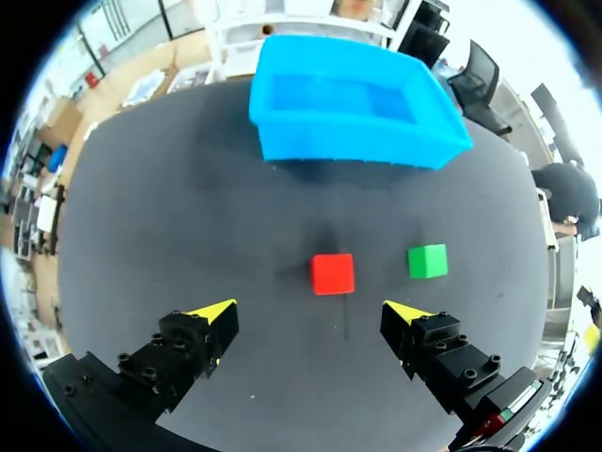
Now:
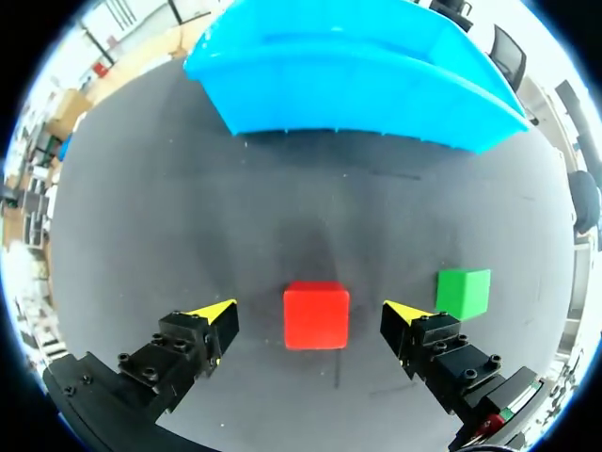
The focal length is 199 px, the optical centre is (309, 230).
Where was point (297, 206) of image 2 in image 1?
[313, 208]
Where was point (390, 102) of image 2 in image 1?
[371, 141]
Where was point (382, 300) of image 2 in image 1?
[371, 269]
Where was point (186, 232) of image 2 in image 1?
[232, 227]
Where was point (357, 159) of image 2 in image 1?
[349, 178]
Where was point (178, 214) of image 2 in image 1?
[223, 214]
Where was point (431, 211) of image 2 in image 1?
[399, 210]
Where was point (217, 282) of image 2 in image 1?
[258, 261]
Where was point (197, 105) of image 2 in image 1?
[229, 132]
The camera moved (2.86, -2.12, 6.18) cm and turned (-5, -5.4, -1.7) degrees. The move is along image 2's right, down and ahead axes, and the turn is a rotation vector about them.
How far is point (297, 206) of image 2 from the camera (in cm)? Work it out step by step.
In image 1: (313, 208)
Lens distortion: small
Corrected for the turn = (313, 208) rotated by (5, 5.4, 1.7) degrees = (333, 190)
Shift in x = 333 − 297 = 36 px
Pixels from centre = 333 − 309 = 24 px
Depth = (focal length × move right − pixels from centre × move ahead) / shift = (199 × 2.86 − 24 × 6.18) / 36 = (569.14 − 148.32) / 36 = 420.82 / 36 = 11.7 cm
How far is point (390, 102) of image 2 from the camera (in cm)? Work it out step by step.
In image 1: (371, 141)
Lens distortion: too large to triangulate
Depth by eye ≈ 8.9 cm
